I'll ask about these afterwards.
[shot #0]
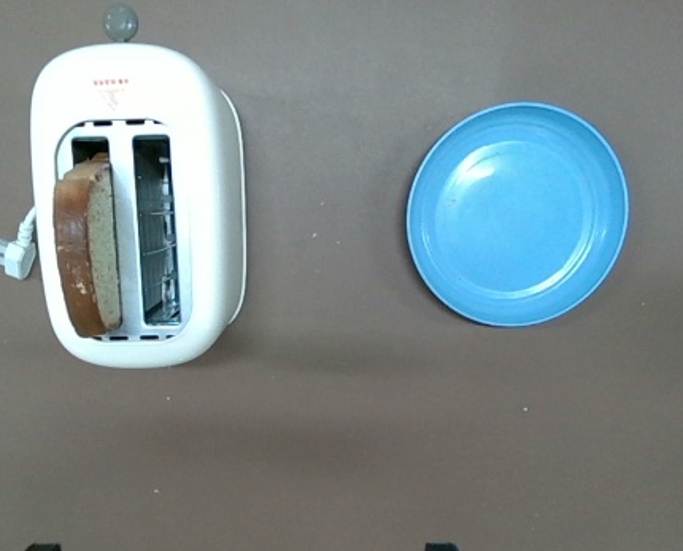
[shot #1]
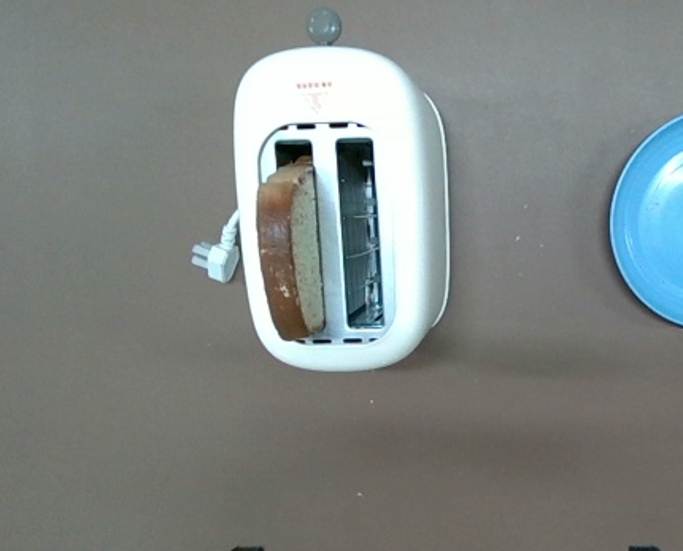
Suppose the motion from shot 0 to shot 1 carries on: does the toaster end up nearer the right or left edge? right
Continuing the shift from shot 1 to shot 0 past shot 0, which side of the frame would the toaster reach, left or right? left
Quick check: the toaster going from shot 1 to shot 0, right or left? left
